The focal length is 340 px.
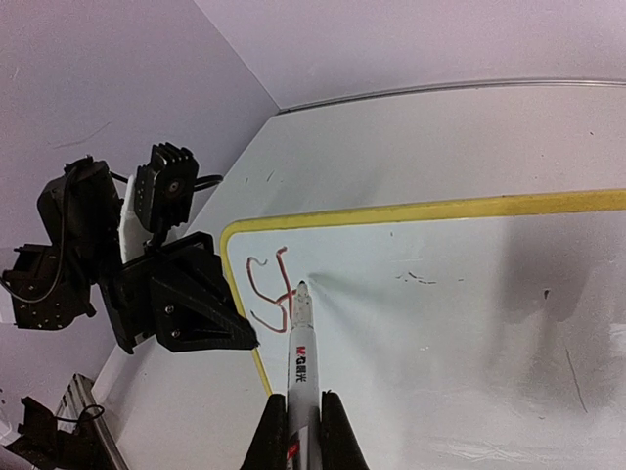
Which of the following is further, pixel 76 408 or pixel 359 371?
pixel 76 408

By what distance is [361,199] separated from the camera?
0.427 meters

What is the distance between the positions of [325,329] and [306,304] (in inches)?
1.12

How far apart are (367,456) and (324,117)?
57.3cm

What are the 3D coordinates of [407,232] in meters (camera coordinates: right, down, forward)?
(0.036, -0.001, 0.117)

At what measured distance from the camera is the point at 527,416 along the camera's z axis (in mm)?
112

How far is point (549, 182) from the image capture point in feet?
0.937

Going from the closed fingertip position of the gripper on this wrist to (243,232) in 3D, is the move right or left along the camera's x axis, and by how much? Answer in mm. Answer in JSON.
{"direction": "left", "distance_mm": 35}

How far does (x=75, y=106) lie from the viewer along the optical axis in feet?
1.549

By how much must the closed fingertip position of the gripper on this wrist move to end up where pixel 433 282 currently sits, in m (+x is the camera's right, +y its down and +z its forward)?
(0.045, -0.034, 0.023)

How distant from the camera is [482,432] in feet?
0.417

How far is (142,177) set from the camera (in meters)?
0.187

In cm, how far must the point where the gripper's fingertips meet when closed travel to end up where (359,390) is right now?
7.5

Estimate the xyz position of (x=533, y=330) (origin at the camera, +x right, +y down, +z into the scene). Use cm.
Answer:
(8.3, 3.4, 10.0)

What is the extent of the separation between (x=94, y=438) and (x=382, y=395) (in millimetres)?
506

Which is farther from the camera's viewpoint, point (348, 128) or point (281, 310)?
point (348, 128)

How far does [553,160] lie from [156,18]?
0.724 meters

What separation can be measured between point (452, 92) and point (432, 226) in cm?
45.1

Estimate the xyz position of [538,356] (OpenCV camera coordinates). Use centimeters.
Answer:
(8.9, 4.6, 10.2)

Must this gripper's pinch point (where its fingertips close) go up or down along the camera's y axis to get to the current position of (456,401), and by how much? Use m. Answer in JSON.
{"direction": "down", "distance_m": 0.023}

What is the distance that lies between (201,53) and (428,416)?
29.31 inches

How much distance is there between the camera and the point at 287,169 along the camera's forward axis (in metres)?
0.573

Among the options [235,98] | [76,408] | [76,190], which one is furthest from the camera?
[235,98]

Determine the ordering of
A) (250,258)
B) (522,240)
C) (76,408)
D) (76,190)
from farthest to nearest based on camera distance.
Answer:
(76,408) > (76,190) > (250,258) > (522,240)

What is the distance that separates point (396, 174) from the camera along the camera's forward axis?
1.374ft

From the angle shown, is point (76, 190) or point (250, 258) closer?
point (250, 258)

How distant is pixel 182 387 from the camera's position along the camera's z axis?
39.6 centimetres
